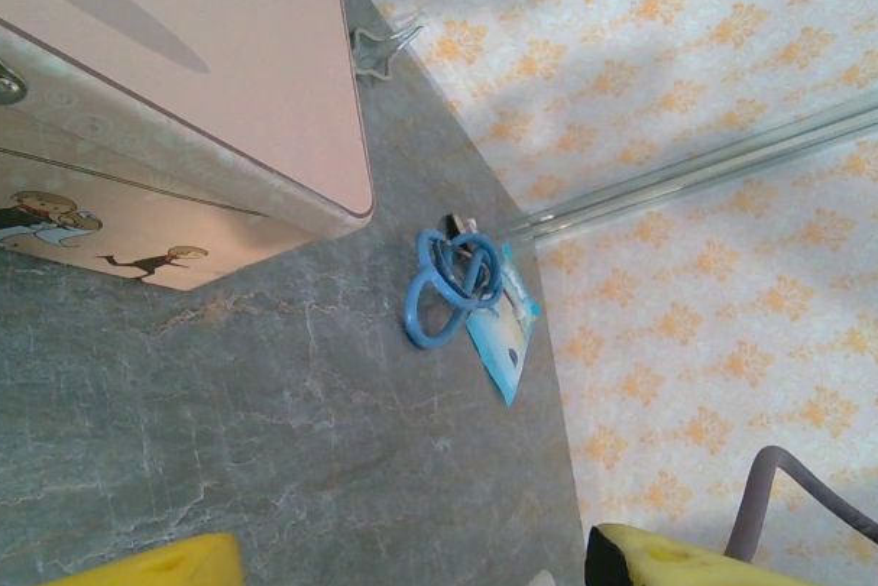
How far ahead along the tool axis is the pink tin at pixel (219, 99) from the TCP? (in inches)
About 3.1 in
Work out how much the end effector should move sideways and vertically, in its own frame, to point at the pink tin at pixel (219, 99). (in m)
Left by 0.049 m, up by 0.066 m
